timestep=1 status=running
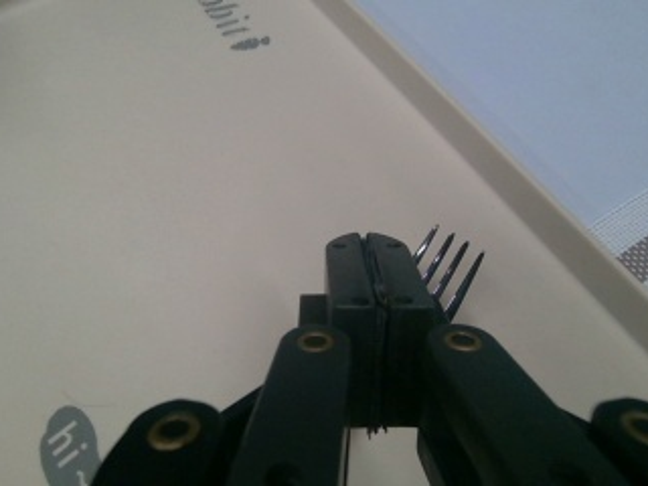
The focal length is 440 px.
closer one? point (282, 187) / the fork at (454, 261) the fork at (454, 261)
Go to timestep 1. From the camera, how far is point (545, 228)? 156 millimeters
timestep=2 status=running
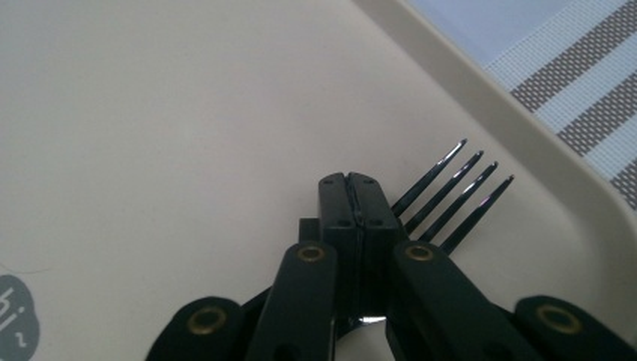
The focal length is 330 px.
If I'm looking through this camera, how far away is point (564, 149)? 103 millimeters
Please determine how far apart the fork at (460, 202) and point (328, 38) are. 86 millimeters
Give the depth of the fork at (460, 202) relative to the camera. 111 millimeters
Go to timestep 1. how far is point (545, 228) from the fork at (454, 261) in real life 34 millimeters
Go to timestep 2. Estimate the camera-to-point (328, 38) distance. 139 millimeters
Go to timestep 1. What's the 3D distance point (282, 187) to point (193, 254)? 45 millimeters
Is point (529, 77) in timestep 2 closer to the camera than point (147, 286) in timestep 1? yes
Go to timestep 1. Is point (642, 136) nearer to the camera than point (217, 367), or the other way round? point (217, 367)
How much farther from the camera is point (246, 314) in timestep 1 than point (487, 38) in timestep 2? 25 millimeters
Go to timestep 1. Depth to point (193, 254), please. 175 millimeters
